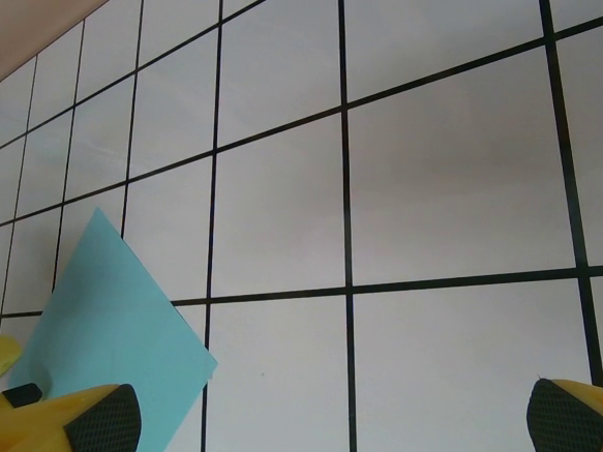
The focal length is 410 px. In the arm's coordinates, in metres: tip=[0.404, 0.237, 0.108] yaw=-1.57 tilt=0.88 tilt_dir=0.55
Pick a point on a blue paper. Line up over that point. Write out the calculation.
Blue paper: pixel (110, 328)
Going straight down, the gripper lands at: (453, 380)
Error right in the picture ~ -0.253 m
Error up in the picture ~ 0.033 m
Picture right, in the arm's axes = (cos(yaw), sin(yaw)) = (cos(-1.57), sin(-1.57)) = (0.001, -1.000)
Picture up, in the arm's axes = (-sin(yaw), cos(yaw)) = (1.000, 0.001)
Move = error right * picture right + error up * picture up = -0.253 * (0.001, -1.000) + 0.033 * (1.000, 0.001) = (0.033, 0.253) m
New position = tip + move = (0.404, 0.237) + (0.033, 0.253) = (0.437, 0.490) m
Length of the move = sqrt(0.033**2 + 0.253**2) = 0.255 m
Lined up before moving (within 0.02 m)? 0.255 >= 0.02, so no
